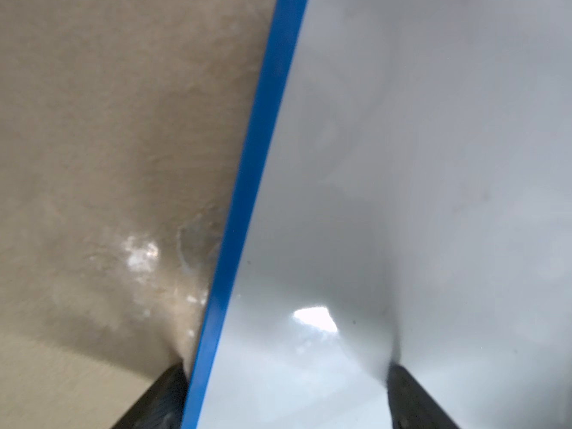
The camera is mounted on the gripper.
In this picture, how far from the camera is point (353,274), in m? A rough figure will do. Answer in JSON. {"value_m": 0.08}
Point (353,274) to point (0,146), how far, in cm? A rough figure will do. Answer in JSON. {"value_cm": 9}
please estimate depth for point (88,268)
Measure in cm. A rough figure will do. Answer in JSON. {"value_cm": 8}
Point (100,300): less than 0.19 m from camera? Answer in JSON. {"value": true}
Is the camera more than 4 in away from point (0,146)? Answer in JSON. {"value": false}
